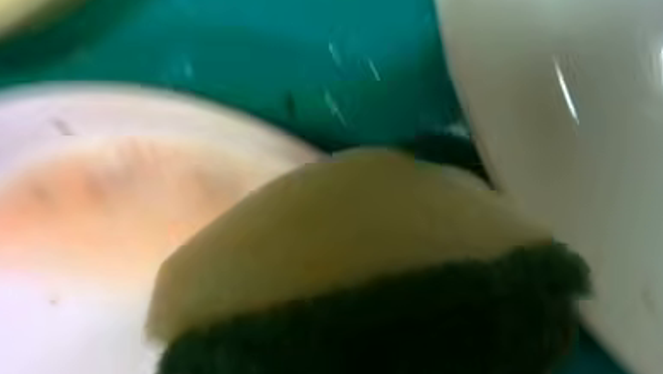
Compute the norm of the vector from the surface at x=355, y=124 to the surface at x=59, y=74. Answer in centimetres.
about 7.2 centimetres

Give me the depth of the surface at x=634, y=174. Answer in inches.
about 3.6 inches

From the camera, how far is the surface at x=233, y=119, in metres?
about 0.117 metres

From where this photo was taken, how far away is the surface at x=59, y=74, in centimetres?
about 13.7 centimetres

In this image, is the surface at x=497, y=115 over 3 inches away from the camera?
yes

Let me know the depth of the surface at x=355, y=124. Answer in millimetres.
about 112 millimetres

